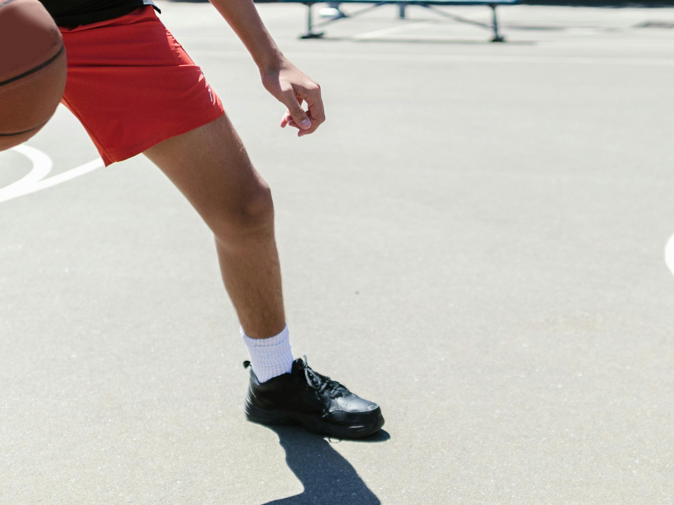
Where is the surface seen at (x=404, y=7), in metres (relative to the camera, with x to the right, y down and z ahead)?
(1.10, -3.99, 21.33)

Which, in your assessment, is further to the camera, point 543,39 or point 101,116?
point 543,39

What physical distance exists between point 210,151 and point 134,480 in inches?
33.2

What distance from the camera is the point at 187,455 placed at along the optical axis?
11.3 ft

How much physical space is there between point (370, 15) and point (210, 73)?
983cm

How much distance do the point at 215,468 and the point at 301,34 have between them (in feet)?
45.8

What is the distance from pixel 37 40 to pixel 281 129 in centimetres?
636

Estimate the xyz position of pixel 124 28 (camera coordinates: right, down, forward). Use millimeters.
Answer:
(-511, -539, 3170)

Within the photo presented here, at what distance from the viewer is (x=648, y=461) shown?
339 centimetres

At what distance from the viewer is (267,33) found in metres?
3.38

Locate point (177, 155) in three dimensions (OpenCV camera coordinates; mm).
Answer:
(-392, -238, 3233)

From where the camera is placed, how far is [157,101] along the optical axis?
3.20 m

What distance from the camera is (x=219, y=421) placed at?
3692 mm

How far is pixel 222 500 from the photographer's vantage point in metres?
3.18

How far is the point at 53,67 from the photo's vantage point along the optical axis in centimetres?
263

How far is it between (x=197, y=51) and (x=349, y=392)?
10995 millimetres

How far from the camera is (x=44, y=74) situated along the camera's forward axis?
261 cm

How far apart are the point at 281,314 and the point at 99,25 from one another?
97 cm

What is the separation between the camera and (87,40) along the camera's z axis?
3.13m
